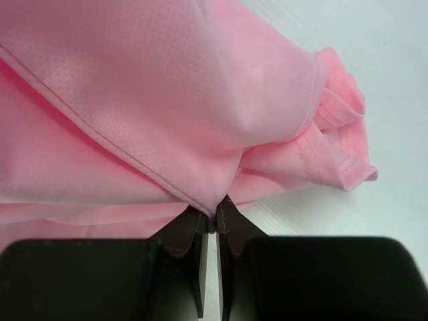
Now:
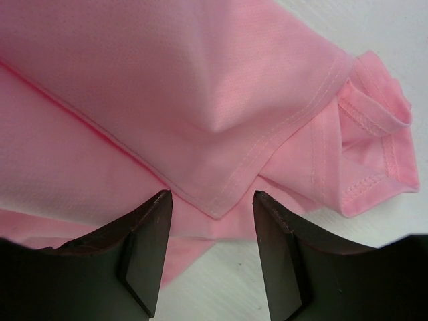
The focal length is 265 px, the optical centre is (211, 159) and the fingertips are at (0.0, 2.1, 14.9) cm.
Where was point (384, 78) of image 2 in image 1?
[342, 72]
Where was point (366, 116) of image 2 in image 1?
[325, 107]
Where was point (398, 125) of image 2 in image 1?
[355, 116]
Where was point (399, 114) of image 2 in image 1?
[354, 105]
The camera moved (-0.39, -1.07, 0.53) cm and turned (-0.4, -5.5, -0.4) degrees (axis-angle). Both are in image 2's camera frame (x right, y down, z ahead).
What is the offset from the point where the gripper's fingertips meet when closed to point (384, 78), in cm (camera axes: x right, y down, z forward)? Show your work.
In image 1: (342, 72)
Lens distortion: small
Corrected for the turn = (342, 72) rotated by (0.4, 5.5, 0.4) degrees = (376, 66)
Disparity in y = 66 - 78 = -12 px
Pixels from centre = 66 - 159 = -93 px
Depth = (focal length * move down - pixels from centre * move ahead) / disparity = (265 * (-1.07) - (-93) * 0.53) / (-12) = (-283.55 - (-49.29)) / (-12) = -234.26 / (-12) = 19.5 cm
Right of the camera: about 12.9 cm
Down from the camera: about -6.1 cm
Offset = (right, down, depth) - fingertips = (12.9, -6.1, 19.5) - (0.0, 2.1, 14.9) = (12.9, -8.2, 4.6) cm
Between the fingers? no
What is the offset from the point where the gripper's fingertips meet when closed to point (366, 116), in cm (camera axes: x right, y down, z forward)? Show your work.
In image 1: (325, 107)
Lens distortion: small, but the shift is too small to rely on once the turn is undone
Estimated depth: about 19.7 cm
Right of the camera: about 11.7 cm
Down from the camera: about -3.3 cm
Offset = (right, down, depth) - fingertips = (11.7, -3.3, 19.7) - (0.0, 2.1, 14.9) = (11.7, -5.4, 4.8) cm
Between the fingers? no
